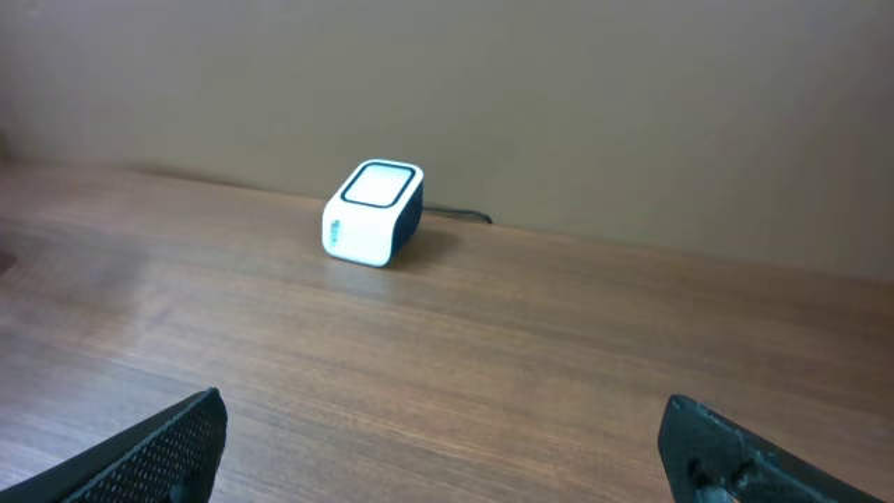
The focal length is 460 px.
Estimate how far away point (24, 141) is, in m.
0.812
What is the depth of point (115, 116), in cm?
73.4
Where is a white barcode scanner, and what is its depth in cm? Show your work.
Pixel: (373, 208)
Endpoints: (330, 201), (418, 221)
Span in the image = sqrt((418 - 330)^2 + (221 - 201)^2) = 90 px
Actual span ≈ 10.6 cm
Depth = focal length * actual span / span in the image = 460 * 10.6 / 90 = 54.2 cm
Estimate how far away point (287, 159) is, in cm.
68.3
